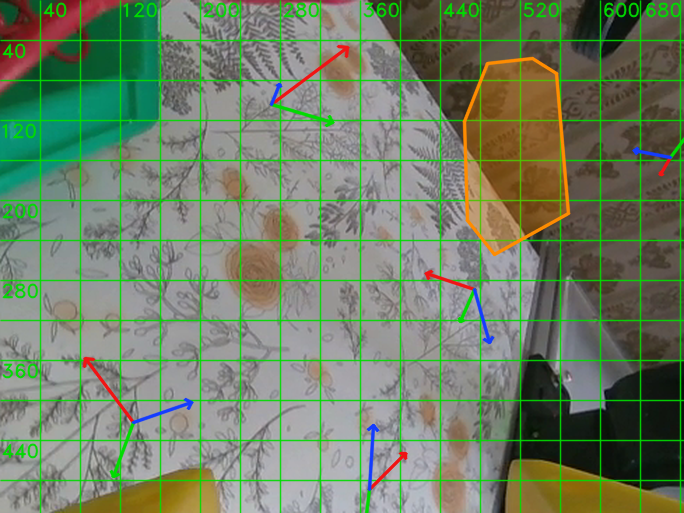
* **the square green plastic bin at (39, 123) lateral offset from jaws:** left by 11.7 cm
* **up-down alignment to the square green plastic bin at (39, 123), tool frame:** up by 4.1 cm
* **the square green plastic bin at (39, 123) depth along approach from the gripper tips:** 13.7 cm
